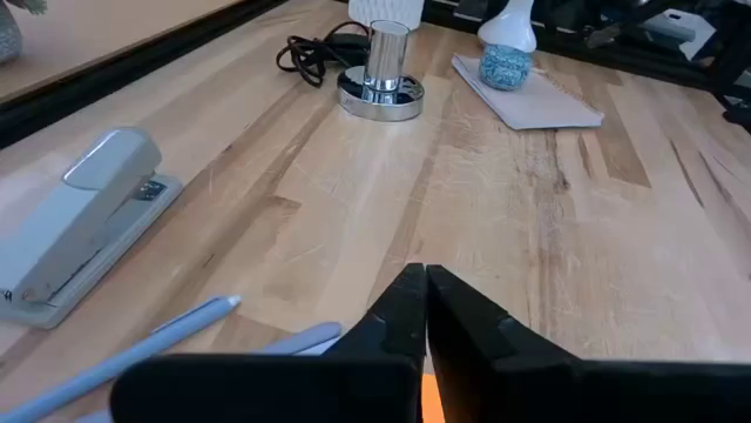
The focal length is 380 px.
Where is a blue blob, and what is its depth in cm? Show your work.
Position in the image: (506, 65)
Endpoints: (479, 60), (528, 75)
Apparent size = √((528 - 479)² + (75 - 60)²) = 51 px
Actual size ≈ 6.4 cm
Distance = focal length × actual size / apparent size = 380 × 6.4 / 51 = 47.7 cm
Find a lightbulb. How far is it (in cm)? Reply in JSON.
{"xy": [514, 19], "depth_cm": 47.6}
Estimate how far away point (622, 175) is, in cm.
39.0
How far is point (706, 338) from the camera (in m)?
0.253
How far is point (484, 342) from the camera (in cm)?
6.2
